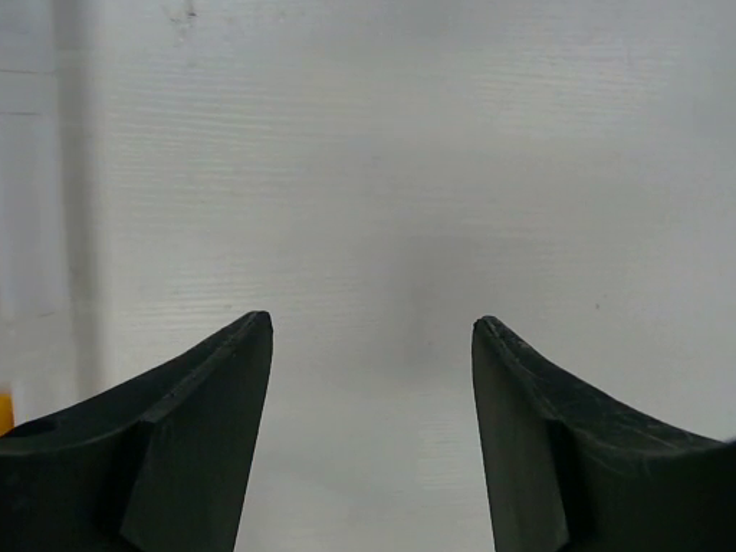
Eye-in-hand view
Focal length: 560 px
[request] closer to camera: the surface at (x=647, y=447) or the surface at (x=36, y=193)?
[reply] the surface at (x=647, y=447)
[request] What's the depth to the surface at (x=337, y=94)?
[reply] 26.8 cm
[request] Let me check the distance from the surface at (x=337, y=94) to the surface at (x=647, y=447).
[reply] 23.6 cm
